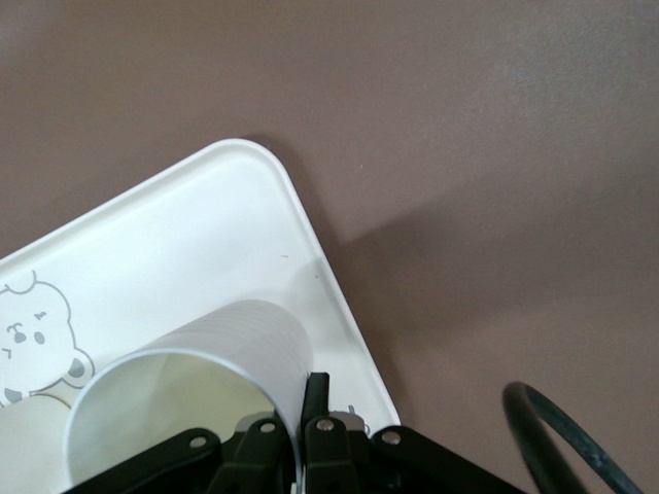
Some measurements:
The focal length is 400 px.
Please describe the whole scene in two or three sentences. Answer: A white tray with rounded corners and a grey line drawing of a cartoon animal lies on a plain brown surface. A white cup is positioned over the tray, with the black jaws of a gripper at its rim. A dark, curved cable is visible at the lower right, and soft shadows fall across the surface.
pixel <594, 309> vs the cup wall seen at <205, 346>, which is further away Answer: pixel <594, 309>
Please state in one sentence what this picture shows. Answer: The picture shows a black gripper at the edge of a white cup, with a white tray bearing a cartoon animal drawing on a brown surface.
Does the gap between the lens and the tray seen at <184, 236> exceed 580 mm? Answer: No
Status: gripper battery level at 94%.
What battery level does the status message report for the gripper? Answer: The reported gripper battery level is 94%.
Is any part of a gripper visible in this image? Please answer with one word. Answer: Yes
